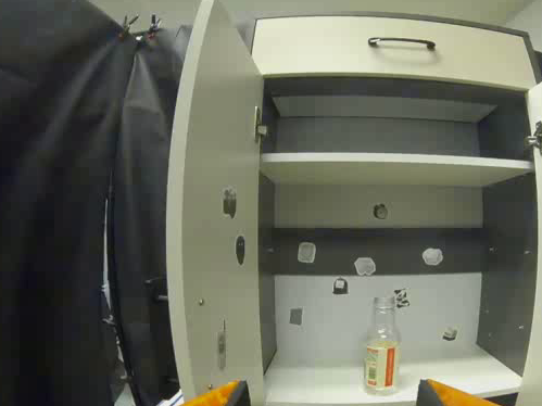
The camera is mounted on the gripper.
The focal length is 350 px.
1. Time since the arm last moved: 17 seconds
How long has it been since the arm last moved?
The arm last moved 17 seconds ago.
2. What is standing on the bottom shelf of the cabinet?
A clear bottle
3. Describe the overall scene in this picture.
A pale cabinet with dark trim stands open, with a drawer at the top and shelves below that are mostly bare. A bottle with a label stands at the bottom, and small patches are stuck to the back panel and the open door. Black sheeting hangs to the left, and the tips of an orange and black gripper show along the bottom edge.
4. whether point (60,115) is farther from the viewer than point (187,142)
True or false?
true
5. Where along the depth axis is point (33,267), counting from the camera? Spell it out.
twenty-five inches
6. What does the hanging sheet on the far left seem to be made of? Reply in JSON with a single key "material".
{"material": "fabric"}
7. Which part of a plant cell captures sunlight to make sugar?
The chloroplast
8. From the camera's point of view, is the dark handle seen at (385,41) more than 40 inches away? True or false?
false
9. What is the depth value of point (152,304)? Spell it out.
thirty-three inches
